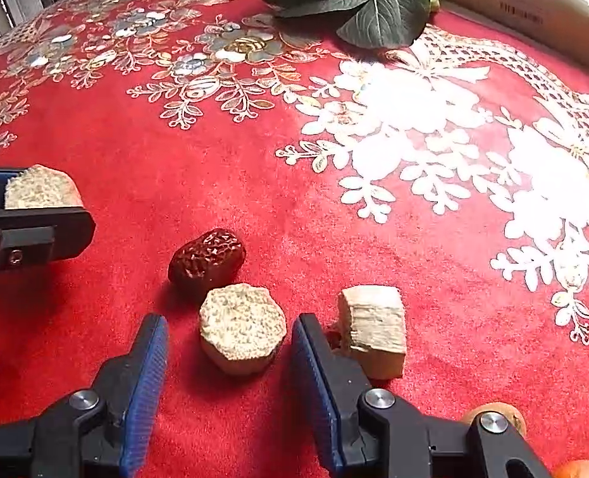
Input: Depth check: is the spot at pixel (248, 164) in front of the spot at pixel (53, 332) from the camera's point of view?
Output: no
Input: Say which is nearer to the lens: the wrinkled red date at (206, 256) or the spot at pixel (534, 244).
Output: wrinkled red date at (206, 256)
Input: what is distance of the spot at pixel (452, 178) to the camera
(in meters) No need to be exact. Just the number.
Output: 0.17
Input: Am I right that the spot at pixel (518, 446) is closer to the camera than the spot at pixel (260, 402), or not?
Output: yes
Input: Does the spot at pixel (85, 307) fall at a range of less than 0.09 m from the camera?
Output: no
